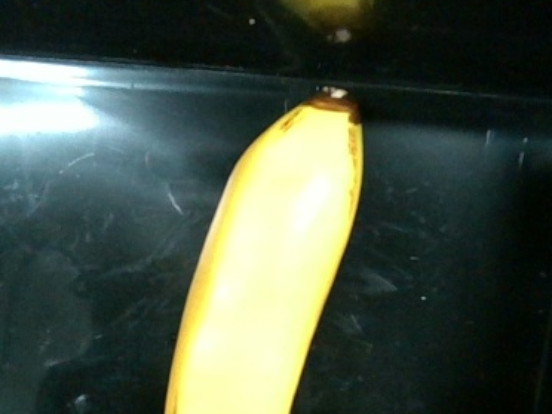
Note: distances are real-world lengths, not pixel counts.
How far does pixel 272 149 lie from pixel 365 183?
0.141 ft

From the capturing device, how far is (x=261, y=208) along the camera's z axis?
144mm

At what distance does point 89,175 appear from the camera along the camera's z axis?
0.18m

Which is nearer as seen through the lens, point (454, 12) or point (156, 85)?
point (454, 12)

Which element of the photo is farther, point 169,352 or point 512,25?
point 169,352

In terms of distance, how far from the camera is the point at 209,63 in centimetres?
17.2

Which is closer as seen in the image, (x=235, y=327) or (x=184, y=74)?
(x=235, y=327)

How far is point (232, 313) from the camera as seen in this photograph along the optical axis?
0.472 feet

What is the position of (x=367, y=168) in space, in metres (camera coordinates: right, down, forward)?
(0.028, -0.011, 0.178)

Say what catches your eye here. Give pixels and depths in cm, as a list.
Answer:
- banana (255, 352): 14.4 cm

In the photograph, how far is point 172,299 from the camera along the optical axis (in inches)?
7.13

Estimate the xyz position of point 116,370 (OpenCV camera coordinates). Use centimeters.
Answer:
(-5.2, 5.3, 18.3)

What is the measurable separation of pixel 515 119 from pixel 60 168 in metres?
0.14

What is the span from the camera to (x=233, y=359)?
0.472 ft

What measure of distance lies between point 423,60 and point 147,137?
8.2cm

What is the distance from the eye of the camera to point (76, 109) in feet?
0.58

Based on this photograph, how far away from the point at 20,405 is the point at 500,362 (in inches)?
6.26

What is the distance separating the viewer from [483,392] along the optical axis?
184 mm
